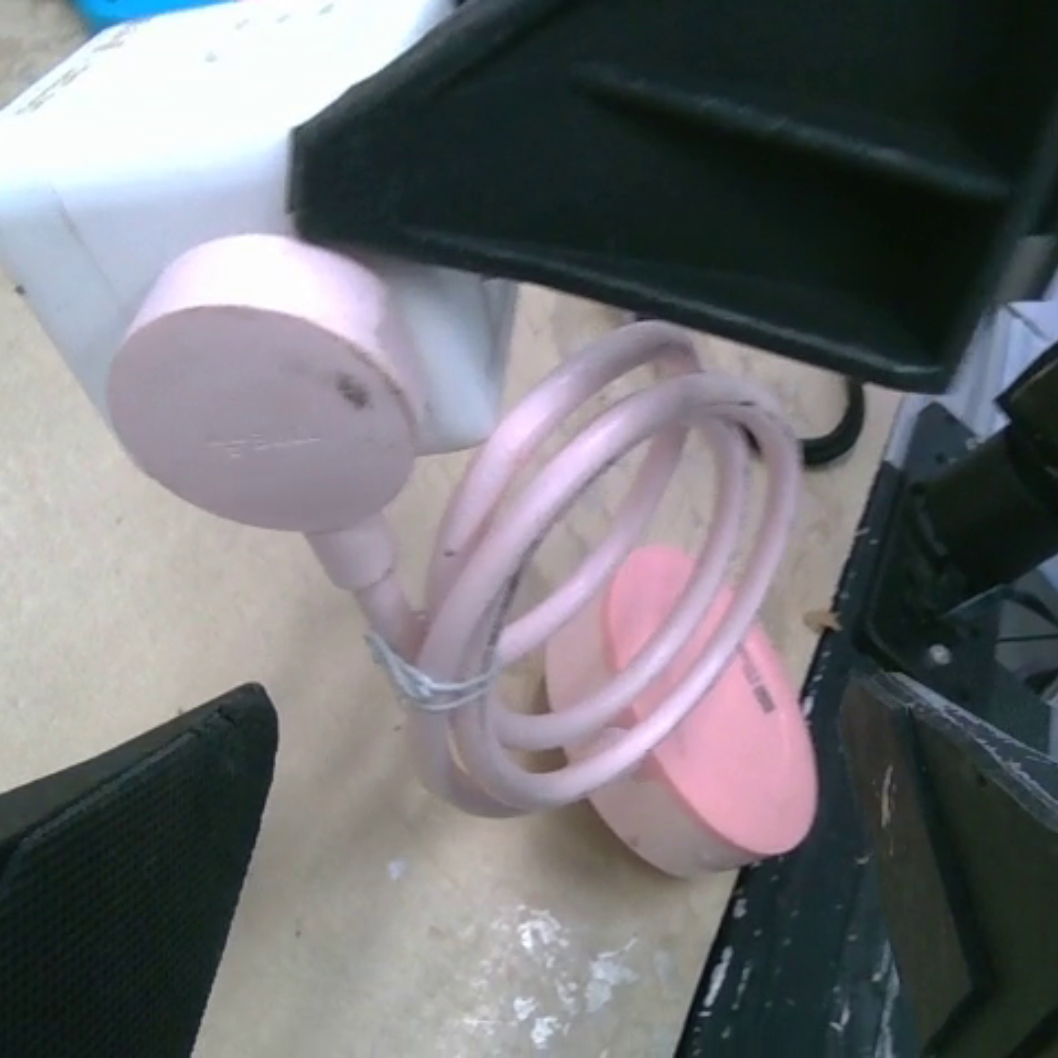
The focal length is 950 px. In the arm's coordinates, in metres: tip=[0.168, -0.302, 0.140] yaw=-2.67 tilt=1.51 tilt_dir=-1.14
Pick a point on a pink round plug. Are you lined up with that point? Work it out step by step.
Pink round plug: at (263, 395)
Where the gripper would land, going straight down: (491, 768)
Offset right in the image ≈ -0.057 m
Offset up in the image ≈ 0.009 m
Image right, in the arm's axes = (cos(yaw), sin(yaw)) = (cos(-2.67), sin(-2.67)) = (-0.891, -0.454)
Image up, in the arm's axes = (-sin(yaw), cos(yaw)) = (0.454, -0.891)
Move = offset right × image right + offset up × image up = -0.057 × (-0.891, -0.454) + 0.009 × (0.454, -0.891) = (0.055, 0.018) m
Target = tip + move = (0.168, -0.302) + (0.055, 0.018) = (0.223, -0.284) m
Distance to move = √(0.055² + 0.018²) = 0.058 m
Lined up (within 0.02 m)? 0.058 ≥ 0.02, so no
